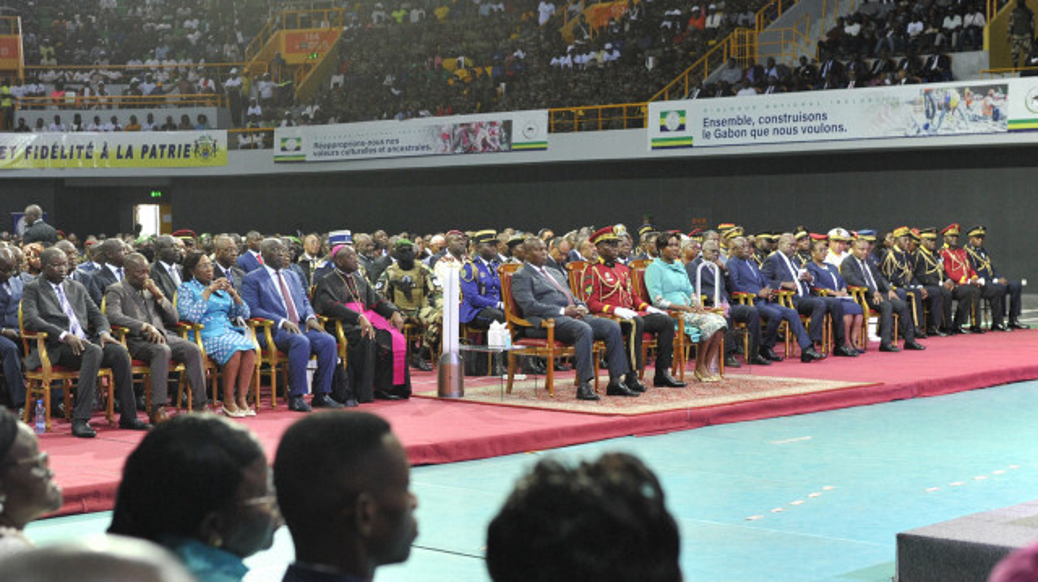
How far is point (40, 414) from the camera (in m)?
8.38
